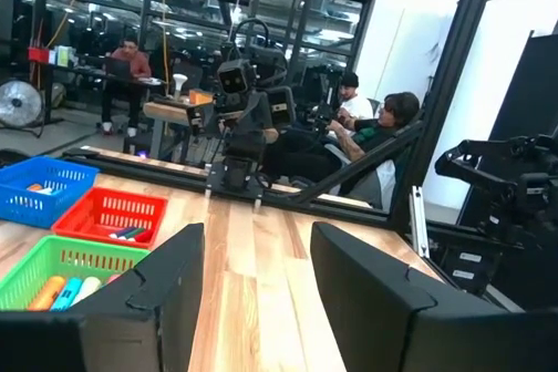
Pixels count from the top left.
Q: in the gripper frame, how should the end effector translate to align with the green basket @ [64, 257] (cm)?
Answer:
Go 18.2cm to the left and 15.0cm down.
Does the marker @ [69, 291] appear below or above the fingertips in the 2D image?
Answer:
The marker @ [69, 291] appears below the fingertips in the 2D image.
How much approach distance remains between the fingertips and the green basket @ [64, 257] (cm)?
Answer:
22.6cm in the pointing direction.
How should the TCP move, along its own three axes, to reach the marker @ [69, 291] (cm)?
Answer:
16.7cm to the left, 16.9cm down and 19.5cm forward, gripper frame.
